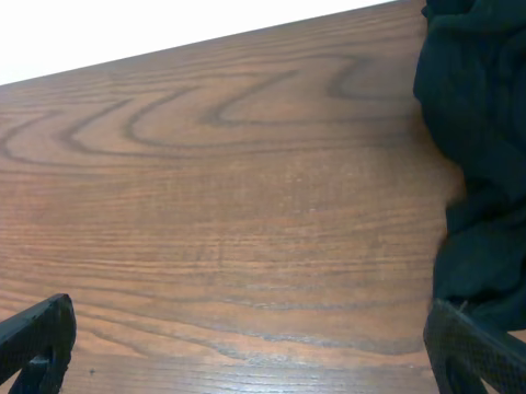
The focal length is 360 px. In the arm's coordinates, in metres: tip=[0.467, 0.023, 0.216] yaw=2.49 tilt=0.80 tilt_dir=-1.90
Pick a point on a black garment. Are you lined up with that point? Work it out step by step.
Black garment: at (510, 81)
Going straight down, the gripper lands at: (333, 317)
Error right in the image ≈ 0.150 m
Error up in the image ≈ 0.176 m
Image right, in the arm's axes = (cos(yaw), sin(yaw)) = (cos(2.49), sin(2.49)) = (-0.795, 0.606)
Image up, in the arm's axes = (-sin(yaw), cos(yaw)) = (-0.606, -0.795)
Move = error right * image right + error up * image up = 0.150 * (-0.795, 0.606) + 0.176 * (-0.606, -0.795) = (-0.226, -0.049) m
New position = tip + move = (0.467, 0.023) + (-0.226, -0.049) = (0.241, -0.026) m
Length of the move = sqrt((-0.226)^2 + (-0.049)^2) = 0.231 m
Lined up (within 0.02 m)? 0.231 >= 0.02, so no
